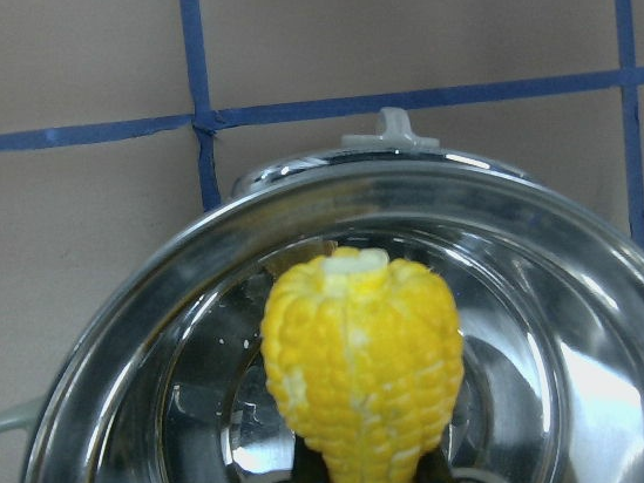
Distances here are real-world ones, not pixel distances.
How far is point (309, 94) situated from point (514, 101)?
11.0 cm

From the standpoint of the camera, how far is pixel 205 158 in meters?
0.277

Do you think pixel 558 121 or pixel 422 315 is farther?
pixel 558 121

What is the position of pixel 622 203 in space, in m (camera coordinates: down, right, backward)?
(-0.021, 0.166, -0.299)

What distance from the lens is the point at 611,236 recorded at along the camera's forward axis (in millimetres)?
172

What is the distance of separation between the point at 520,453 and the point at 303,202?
0.533ft

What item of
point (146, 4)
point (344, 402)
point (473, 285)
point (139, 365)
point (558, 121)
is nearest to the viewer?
point (344, 402)

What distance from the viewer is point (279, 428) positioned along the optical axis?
9.32 inches

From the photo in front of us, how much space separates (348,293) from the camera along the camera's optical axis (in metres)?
0.128

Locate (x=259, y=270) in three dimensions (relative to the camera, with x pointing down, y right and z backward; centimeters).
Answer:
(1.0, -2.2, -18.8)

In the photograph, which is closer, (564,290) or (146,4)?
(564,290)

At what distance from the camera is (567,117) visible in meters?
0.293

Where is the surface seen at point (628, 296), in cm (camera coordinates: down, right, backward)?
(1.8, 10.0, -17.7)

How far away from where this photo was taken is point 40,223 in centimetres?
27.2

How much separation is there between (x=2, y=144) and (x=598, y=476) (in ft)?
1.014

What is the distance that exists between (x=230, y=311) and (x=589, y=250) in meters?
0.130

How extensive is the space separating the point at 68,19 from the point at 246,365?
190 mm

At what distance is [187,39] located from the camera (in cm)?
27.3

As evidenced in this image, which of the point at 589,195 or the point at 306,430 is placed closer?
the point at 306,430

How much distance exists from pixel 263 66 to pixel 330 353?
19.4cm

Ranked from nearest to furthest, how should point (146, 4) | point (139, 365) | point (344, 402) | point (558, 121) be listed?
point (344, 402) → point (139, 365) → point (146, 4) → point (558, 121)

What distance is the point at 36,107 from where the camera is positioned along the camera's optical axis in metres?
0.269

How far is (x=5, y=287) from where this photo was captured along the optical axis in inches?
10.75
